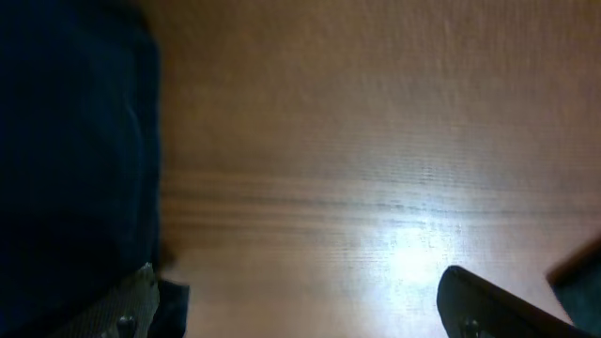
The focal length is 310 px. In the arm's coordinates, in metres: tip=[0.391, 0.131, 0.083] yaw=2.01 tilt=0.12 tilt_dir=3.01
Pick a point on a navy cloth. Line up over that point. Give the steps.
Navy cloth: at (80, 161)
Where the gripper would land: (288, 176)
Offset right in the image: about -0.113 m
Offset up in the image: about 0.014 m
Image right, in the arm's axes = (cos(yaw), sin(yaw)) = (cos(2.01), sin(2.01)) = (-0.425, 0.905)
Image up, in the arm's axes = (-sin(yaw), cos(yaw)) = (-0.905, -0.425)
Move = offset right * image right + offset up * image up = -0.113 * (-0.425, 0.905) + 0.014 * (-0.905, -0.425) = (0.035, -0.108) m
Goal = tip + move = (0.391, 0.131) + (0.035, -0.108) = (0.426, 0.023) m
Length of the move = sqrt(0.035^2 + (-0.108)^2) = 0.114 m
Lined up before moving (within 0.02 m)? 0.114 >= 0.02, so no
